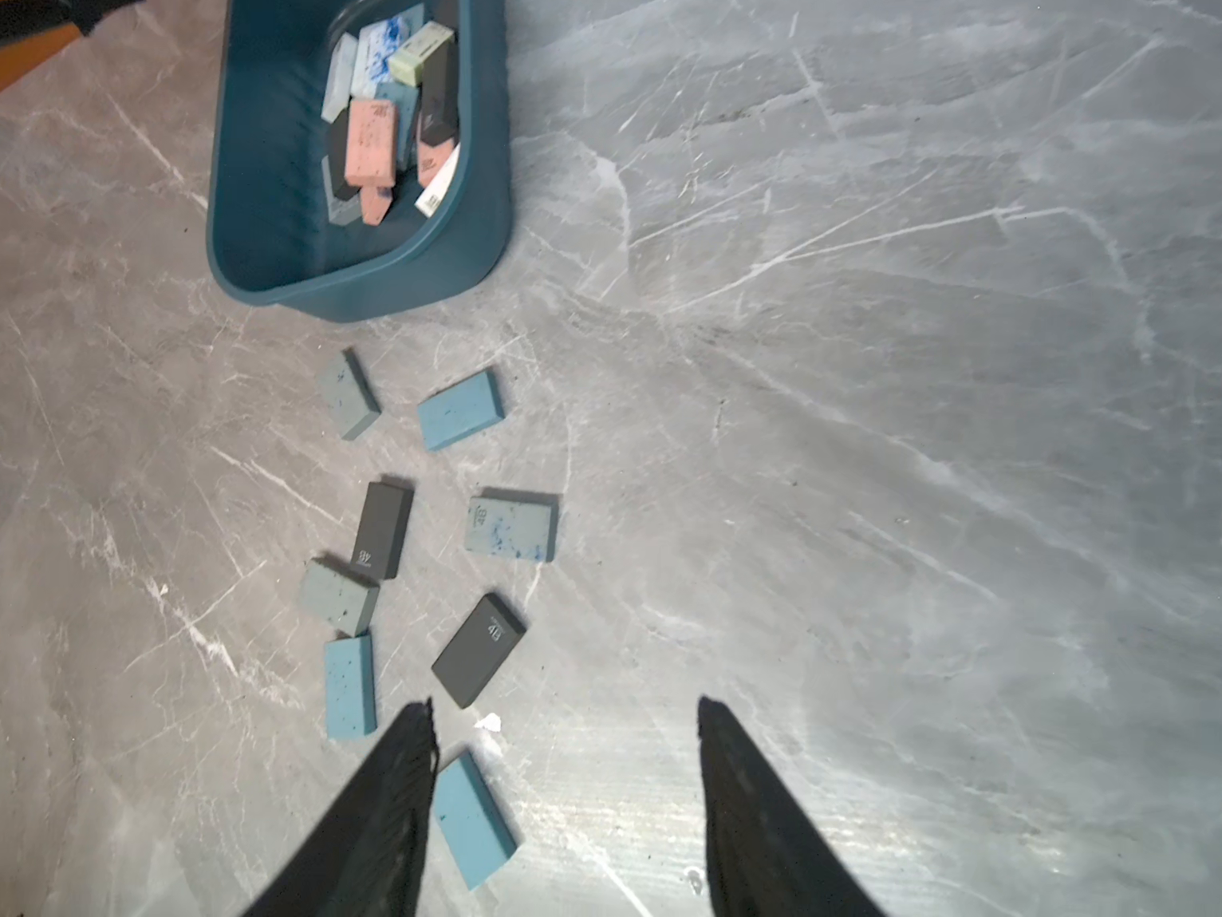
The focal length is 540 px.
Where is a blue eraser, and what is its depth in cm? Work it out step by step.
Location: (472, 825)
Endpoints: (442, 833), (496, 806)
Size in pixels = √((496 - 442)² + (833 - 806)²) = 60 px
Actual size ≈ 2.8 cm
Distance from the camera = focal length · actual size / size in pixels = 540 · 2.8 / 60 = 25.2 cm
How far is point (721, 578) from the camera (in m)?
0.228
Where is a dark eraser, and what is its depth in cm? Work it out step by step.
Location: (482, 642)
Endpoints: (447, 690), (508, 608)
Size in pixels = √((508 - 447)² + (690 - 608)²) = 102 px
Actual size ≈ 4.8 cm
Distance from the camera = focal length · actual size / size in pixels = 540 · 4.8 / 102 = 25.4 cm
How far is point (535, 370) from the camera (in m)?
0.277
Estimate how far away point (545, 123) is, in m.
0.300
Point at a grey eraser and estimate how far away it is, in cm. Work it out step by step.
Location: (344, 389)
Endpoints: (330, 360), (363, 430)
Size in pixels = √((363 - 330)² + (430 - 360)²) = 77 px
Actual size ≈ 4.7 cm
Distance from the camera = focal length · actual size / size in pixels = 540 · 4.7 / 77 = 33.0 cm
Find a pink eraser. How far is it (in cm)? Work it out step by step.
Location: (371, 113)
Endpoints: (369, 187), (371, 100)
Size in pixels = √((371 - 369)² + (187 - 100)²) = 87 px
Actual size ≈ 4.6 cm
Distance from the camera = focal length · actual size / size in pixels = 540 · 4.6 / 87 = 28.6 cm
